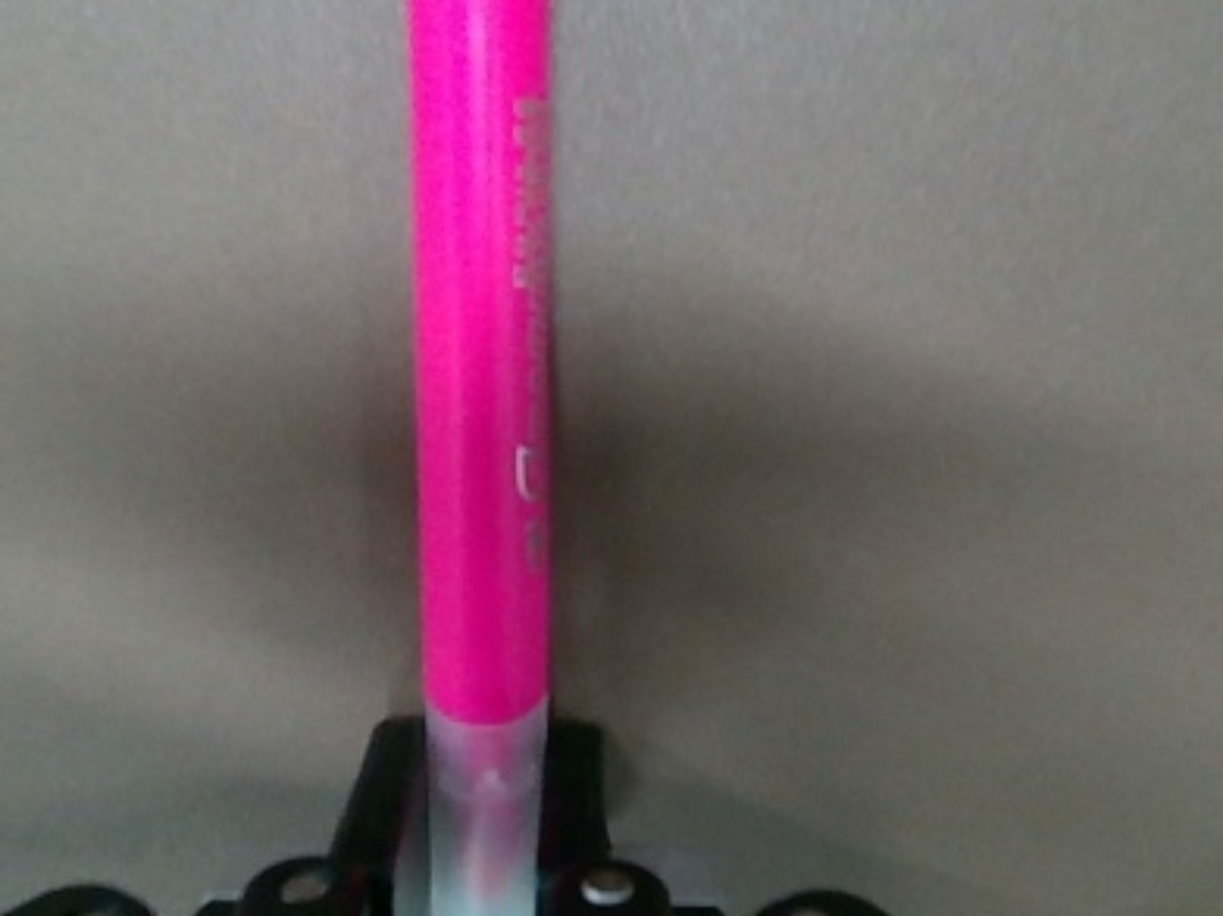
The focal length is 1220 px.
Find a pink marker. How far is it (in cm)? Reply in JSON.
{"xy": [480, 298], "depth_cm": 12.8}
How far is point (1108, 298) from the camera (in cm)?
14.3
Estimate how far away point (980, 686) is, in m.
0.15
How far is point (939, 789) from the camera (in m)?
0.16
